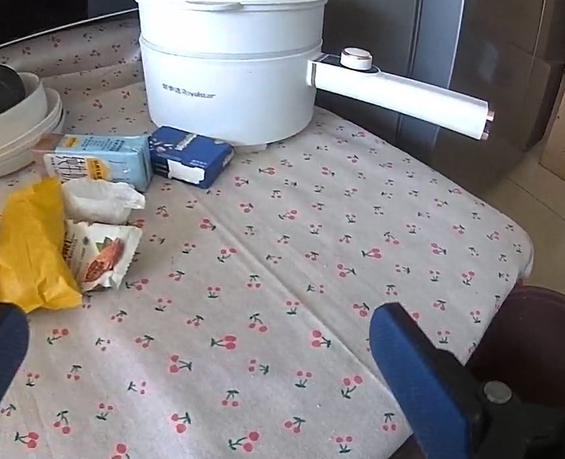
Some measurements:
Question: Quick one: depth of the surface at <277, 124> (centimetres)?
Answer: 44.5

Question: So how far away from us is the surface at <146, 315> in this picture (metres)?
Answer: 0.281

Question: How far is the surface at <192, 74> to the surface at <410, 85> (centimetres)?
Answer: 22.8

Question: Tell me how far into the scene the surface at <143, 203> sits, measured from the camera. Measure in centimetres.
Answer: 34.6

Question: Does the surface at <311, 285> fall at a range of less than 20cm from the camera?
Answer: Nope

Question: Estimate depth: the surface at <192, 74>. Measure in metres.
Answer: 0.387

